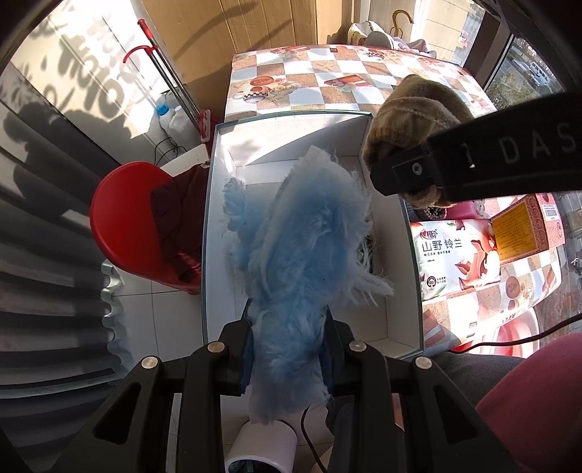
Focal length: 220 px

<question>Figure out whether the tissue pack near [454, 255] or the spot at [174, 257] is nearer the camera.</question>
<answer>the tissue pack near [454, 255]</answer>
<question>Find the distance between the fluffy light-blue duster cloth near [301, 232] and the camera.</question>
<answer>about 8.7 cm</answer>
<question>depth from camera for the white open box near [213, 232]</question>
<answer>about 23.0 cm</answer>
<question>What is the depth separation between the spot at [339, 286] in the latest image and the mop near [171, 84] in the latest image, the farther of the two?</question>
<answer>about 48.8 cm</answer>
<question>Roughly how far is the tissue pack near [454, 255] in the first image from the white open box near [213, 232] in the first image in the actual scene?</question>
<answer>about 28.1 cm</answer>
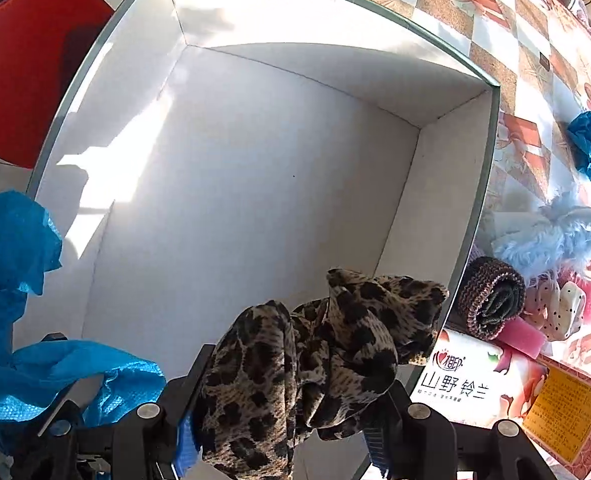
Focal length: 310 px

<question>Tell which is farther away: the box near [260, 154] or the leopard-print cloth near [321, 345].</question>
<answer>the box</answer>
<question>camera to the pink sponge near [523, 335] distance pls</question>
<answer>about 17.7 cm</answer>
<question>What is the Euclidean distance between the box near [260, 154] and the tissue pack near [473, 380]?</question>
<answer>about 21.5 cm</answer>
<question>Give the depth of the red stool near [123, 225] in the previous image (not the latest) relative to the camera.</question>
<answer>about 45.2 cm</answer>
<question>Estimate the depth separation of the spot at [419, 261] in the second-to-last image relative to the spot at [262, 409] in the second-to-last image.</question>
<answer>about 13.9 cm</answer>
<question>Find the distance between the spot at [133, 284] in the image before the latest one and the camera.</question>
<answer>about 91.0 cm</answer>
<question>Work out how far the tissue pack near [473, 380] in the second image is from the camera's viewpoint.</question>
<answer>about 17.0 cm</answer>
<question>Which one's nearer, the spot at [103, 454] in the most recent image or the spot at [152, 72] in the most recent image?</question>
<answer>the spot at [103, 454] in the most recent image</answer>
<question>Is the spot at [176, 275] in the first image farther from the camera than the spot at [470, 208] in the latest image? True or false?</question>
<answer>true</answer>
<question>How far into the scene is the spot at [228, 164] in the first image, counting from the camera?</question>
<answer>about 29.7 cm</answer>
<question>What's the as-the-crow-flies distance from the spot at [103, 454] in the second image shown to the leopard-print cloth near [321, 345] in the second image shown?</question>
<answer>about 7.0 cm</answer>
